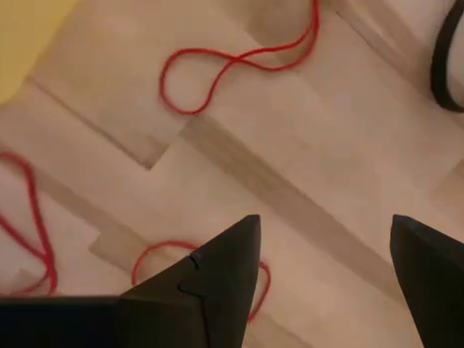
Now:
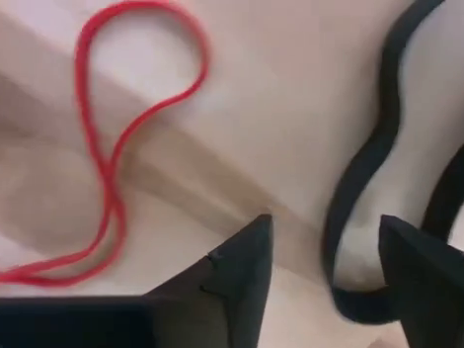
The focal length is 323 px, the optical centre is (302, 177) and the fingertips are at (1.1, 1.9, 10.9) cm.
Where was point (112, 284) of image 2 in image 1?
[299, 79]
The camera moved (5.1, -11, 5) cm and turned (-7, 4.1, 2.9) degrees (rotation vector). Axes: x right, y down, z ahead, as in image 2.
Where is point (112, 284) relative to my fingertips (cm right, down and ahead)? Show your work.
In image 1: (299, 79)
Lens distortion: small
Corrected for the turn = (299, 79) rotated by (7, -4.1, -2.9) degrees = (269, 34)
Disparity in y = 34 - 284 = -250 px
Pixels from centre = 34 - 177 = -143 px
Depth = (focal length * move down - pixels from centre * move ahead) / disparity = (323 * (-11) - (-143) * 5) / (-250) = (-3553 - (-715)) / (-250) = -2838 / (-250) = 11.4 cm
Right of the camera = (x - centre x) * depth / focal length = (112 - 302) * 11.4 / 323 = -6.7 cm
Down from the camera = (y - centre y) * depth / focal length = (284 - 177) * 11.4 / 323 = 3.8 cm
From the fingertips = (right, down, depth) - fingertips = (-6.7, 3.8, 11.4) - (1.1, 1.9, 10.9) = (-7.8, 1.9, 0.5) cm
Between the fingers? no
